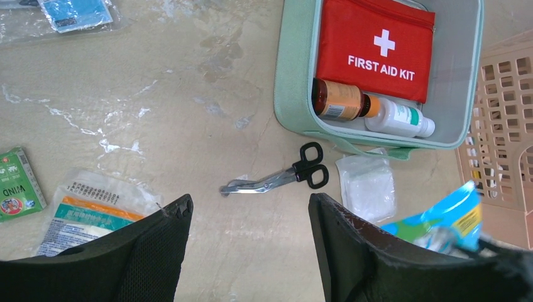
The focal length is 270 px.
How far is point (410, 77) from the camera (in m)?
0.382
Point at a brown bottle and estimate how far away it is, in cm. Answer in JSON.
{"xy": [336, 100], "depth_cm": 30.9}
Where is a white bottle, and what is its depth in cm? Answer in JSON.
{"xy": [395, 117], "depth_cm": 34.4}
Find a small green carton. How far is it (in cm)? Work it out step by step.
Pixel: (19, 183)
Edges: (6, 153), (24, 215)
Size in the image = √((24 − 6)² + (215 − 153)²) = 65 px
True size ≈ 5.6 cm
Distance = focal length × true size / size in the image = 270 × 5.6 / 65 = 23.3 cm
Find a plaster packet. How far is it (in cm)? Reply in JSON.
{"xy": [88, 210], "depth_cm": 26.4}
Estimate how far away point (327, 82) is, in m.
0.309
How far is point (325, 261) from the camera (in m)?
0.127
